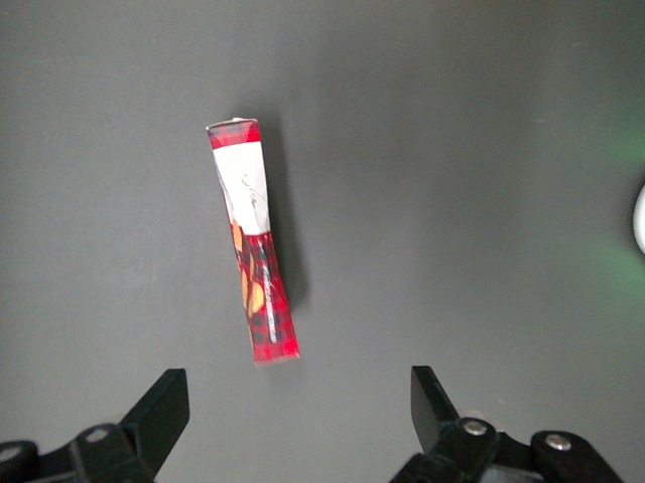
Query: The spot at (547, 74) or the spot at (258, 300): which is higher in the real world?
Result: The spot at (258, 300)
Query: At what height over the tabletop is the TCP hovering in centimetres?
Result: 28.1cm
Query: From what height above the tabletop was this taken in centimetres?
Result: 43.1cm
